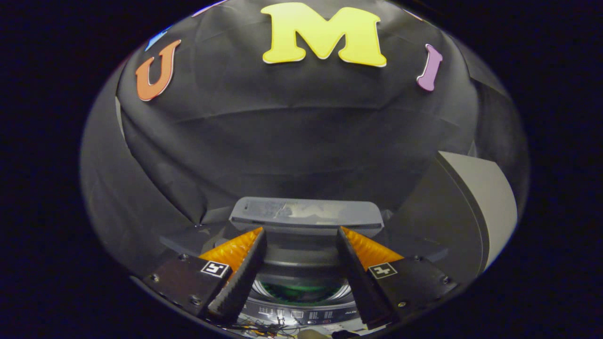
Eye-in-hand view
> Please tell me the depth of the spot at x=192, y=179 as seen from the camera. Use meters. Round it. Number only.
0.38
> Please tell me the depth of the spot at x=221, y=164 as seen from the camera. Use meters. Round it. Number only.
0.37
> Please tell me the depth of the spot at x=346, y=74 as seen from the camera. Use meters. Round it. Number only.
0.23
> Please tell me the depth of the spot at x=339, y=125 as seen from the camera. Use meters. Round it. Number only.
0.32
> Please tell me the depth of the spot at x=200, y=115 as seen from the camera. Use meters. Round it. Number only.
0.27
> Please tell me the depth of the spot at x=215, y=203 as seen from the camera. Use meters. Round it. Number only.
0.42
